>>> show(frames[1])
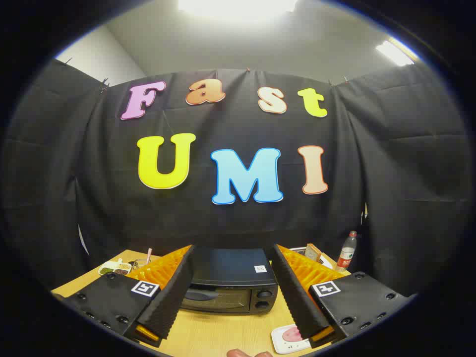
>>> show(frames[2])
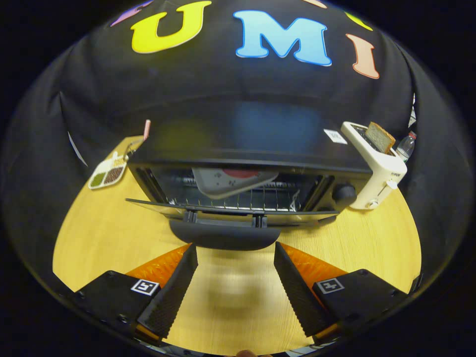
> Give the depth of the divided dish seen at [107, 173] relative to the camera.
15 in.
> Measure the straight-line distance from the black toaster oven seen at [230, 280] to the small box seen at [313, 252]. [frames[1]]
12 in.
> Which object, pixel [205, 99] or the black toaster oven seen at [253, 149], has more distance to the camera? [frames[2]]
Pixel [205, 99].
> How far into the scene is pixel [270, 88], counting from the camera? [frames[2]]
19 in.
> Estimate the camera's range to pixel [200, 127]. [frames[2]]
9 in.
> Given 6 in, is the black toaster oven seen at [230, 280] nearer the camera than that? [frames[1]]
No.
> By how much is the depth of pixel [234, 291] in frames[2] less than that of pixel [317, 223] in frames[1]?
24 in.
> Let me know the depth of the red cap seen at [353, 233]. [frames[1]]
20 in.
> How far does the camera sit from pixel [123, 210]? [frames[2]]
11 in.
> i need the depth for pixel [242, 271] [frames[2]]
8 in.
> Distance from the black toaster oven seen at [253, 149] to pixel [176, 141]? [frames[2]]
4 in.
